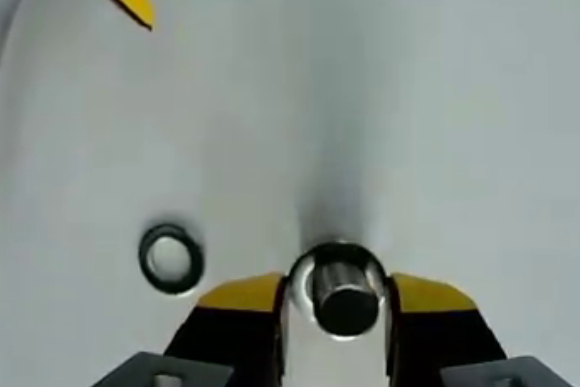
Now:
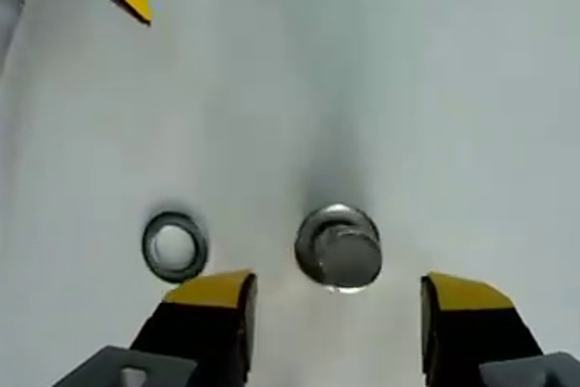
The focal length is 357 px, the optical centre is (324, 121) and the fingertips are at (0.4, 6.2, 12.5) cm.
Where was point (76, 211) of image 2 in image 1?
[70, 217]
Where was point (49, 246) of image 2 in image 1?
[42, 250]
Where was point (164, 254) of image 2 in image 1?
[161, 265]
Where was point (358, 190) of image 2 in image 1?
[359, 210]
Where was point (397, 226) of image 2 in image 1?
[393, 244]
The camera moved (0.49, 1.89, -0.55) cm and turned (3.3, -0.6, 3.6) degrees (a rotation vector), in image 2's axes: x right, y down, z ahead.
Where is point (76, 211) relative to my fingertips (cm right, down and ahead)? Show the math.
Match in image 1: (70, 217)
Lens distortion: too large to triangulate
Estimated depth ≈ 16.0 cm
Right of the camera ≈ -13.9 cm
Down from the camera ≈ 5.0 cm
Offset = (right, down, depth) − fingertips = (-13.9, 5.0, 16.0) − (0.4, 6.2, 12.5) = (-14.3, -1.2, 3.5) cm
Would the fingertips close on that exact spot? no
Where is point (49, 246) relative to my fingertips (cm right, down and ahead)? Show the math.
Match in image 1: (42, 250)
Lens distortion: too large to triangulate
Estimated depth ≈ 15.3 cm
Right of the camera ≈ -16.1 cm
Down from the camera ≈ 7.3 cm
Offset = (right, down, depth) − fingertips = (-16.1, 7.3, 15.3) − (0.4, 6.2, 12.5) = (-16.5, 1.1, 2.8) cm
Would the fingertips close on that exact spot? no
